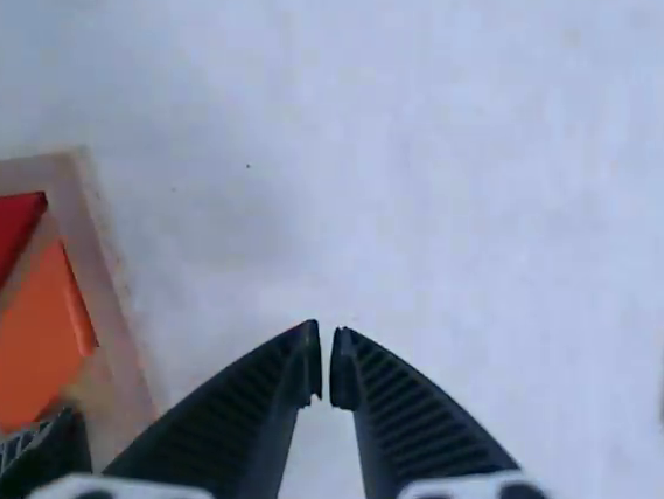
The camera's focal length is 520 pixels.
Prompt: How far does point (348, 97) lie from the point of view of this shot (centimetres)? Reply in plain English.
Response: The camera sees point (348, 97) at a depth of 12.8 cm.

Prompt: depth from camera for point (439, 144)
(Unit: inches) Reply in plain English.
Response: Relative to the camera, point (439, 144) sits at a depth of 5.1 in.

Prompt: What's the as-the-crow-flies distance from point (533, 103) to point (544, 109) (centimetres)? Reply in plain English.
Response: Point (533, 103) and point (544, 109) sit about 0.3 cm from each other.

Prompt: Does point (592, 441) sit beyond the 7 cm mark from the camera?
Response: Yes.

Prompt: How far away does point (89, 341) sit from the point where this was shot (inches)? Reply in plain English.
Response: In camera coordinates, point (89, 341) has a depth of 6.1 in.

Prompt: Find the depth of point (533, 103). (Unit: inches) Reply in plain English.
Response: The distance from the camera to point (533, 103) is 4.9 in.

